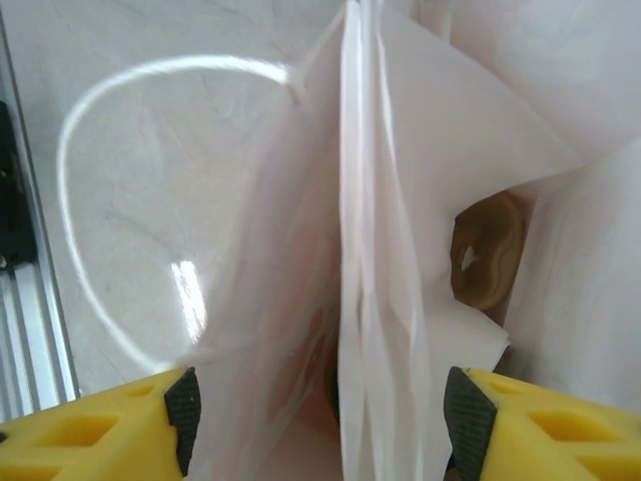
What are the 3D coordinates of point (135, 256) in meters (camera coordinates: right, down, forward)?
(-0.180, 0.014, 0.392)

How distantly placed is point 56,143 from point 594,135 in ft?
1.59

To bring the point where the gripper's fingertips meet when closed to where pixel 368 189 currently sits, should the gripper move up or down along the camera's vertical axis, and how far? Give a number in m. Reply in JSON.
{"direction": "up", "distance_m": 0.049}

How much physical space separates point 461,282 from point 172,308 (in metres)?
0.27

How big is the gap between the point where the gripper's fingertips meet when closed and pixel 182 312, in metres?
0.31

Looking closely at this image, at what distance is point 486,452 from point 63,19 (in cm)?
58.0

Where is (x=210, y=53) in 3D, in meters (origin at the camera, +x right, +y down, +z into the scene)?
(-0.111, -0.199, 0.413)

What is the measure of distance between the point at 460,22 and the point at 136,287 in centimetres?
35.4

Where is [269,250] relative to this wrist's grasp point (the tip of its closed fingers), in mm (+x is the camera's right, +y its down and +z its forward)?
(-17, -32, 42)

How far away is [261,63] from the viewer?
401 mm

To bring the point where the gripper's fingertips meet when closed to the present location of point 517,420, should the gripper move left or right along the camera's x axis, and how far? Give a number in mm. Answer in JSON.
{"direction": "right", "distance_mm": 32}

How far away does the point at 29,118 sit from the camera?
0.44 meters

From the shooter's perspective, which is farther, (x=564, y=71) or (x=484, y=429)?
(x=564, y=71)

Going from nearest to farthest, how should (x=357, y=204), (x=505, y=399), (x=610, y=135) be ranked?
(x=505, y=399) < (x=357, y=204) < (x=610, y=135)

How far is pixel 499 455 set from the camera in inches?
2.72

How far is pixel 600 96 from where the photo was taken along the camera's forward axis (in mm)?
171

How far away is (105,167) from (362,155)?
393 millimetres

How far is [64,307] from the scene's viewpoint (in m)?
0.40

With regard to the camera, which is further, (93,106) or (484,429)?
(93,106)

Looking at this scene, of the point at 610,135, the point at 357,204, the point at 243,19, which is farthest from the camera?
the point at 243,19

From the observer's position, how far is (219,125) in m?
0.40

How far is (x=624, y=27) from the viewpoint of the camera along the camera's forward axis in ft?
0.46

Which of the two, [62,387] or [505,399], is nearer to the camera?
[505,399]

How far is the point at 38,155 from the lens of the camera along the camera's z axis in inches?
16.88

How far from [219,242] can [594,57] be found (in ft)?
1.02

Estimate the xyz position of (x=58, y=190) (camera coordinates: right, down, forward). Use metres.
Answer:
(-0.275, -0.055, 0.418)

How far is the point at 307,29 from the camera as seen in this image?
39.9cm
